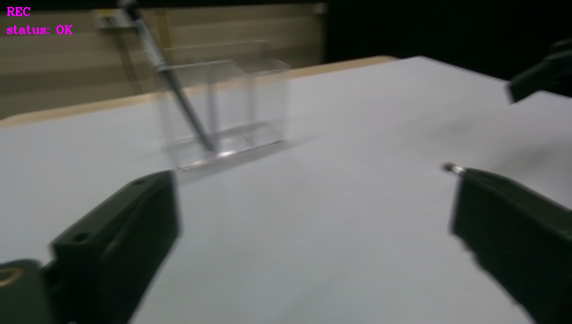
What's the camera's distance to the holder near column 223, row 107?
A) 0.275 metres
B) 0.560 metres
A)

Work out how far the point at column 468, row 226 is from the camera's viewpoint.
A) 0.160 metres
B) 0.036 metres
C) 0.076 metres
C)

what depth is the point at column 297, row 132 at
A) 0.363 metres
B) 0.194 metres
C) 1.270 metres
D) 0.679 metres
A)

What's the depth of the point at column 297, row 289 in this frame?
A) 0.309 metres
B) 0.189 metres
B)

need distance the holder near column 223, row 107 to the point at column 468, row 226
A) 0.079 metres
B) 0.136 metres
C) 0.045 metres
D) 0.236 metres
D)

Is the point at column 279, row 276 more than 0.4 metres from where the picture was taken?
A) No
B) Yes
A)

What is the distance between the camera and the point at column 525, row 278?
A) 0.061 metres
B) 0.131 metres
A)

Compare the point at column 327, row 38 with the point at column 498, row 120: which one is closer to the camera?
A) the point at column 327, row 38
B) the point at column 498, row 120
B)

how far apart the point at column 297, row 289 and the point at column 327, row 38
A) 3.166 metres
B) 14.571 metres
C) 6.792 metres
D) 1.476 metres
D)

